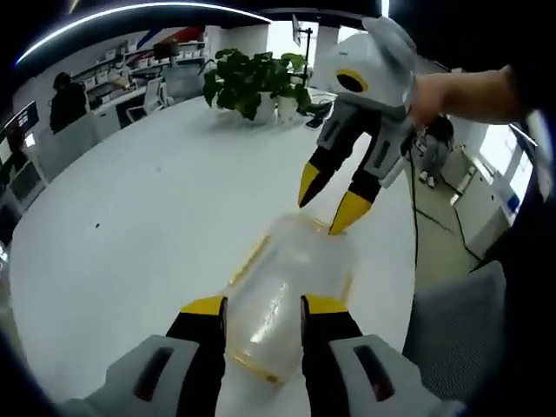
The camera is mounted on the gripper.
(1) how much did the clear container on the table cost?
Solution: can't tell that from a photo
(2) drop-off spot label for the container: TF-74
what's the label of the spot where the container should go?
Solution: TF-74
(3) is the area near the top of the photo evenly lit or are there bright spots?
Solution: there are bright spots from windows and lights
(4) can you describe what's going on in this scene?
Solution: a gripper camera looks down over a white table in an office-like room, with a clear plastic container in front of it. someone's hand on the right holds another grey gripper with yellow tips, reaching to the container. there are leafy green plants at the back of the table, and people and desks in the background.
(5) depth of the white round table located at <130, 217>
Answer in cm. No need to be exact. Tell me briefly.
Solution: About 29 centimeters.
